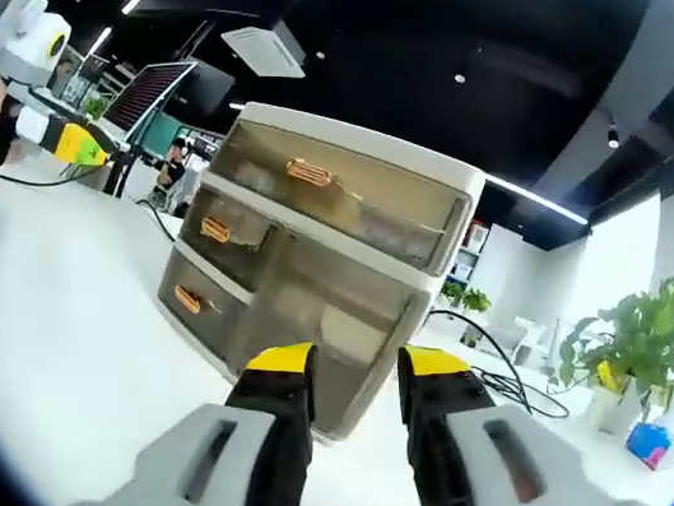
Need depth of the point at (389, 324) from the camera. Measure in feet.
0.5
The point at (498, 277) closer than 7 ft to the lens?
No.
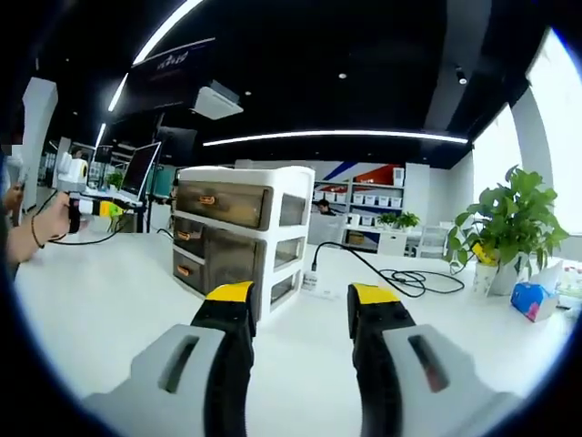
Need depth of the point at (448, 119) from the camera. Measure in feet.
8.0
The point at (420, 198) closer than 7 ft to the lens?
No.
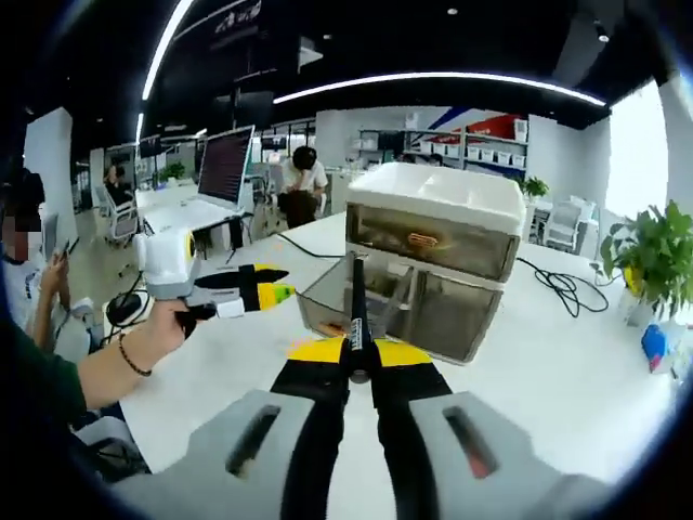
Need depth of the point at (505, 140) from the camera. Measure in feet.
12.2
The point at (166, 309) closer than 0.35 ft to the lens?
No.
